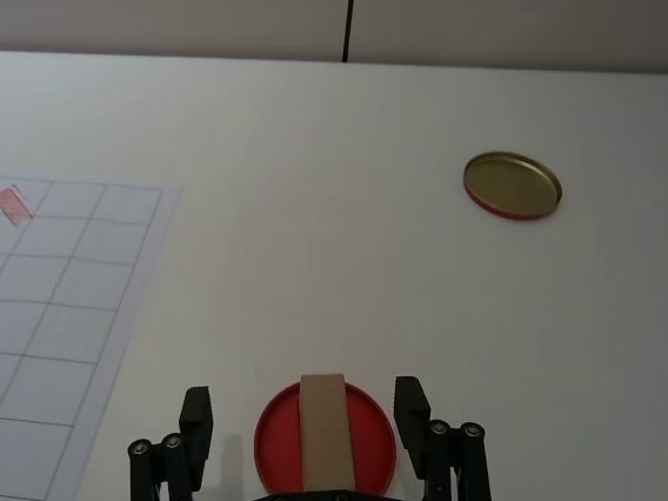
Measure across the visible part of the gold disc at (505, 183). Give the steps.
Real size ≈ 6.4 cm
Edges: (463, 173), (561, 198)
Apparent size = √((561 − 463)² + (198 − 173)²) = 101 px
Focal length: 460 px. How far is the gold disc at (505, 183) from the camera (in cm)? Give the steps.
Distance from the camera = focal length × real size ÷ apparent size = 460 × 6.4 ÷ 101 = 29.1 cm
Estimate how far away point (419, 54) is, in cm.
38.8
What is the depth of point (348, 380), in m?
0.231
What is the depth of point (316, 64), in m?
0.379
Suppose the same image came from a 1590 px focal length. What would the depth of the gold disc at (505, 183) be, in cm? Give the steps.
Distance from the camera = focal length × real size ÷ apparent size = 1590 × 6.4 ÷ 101 = 100.8 cm
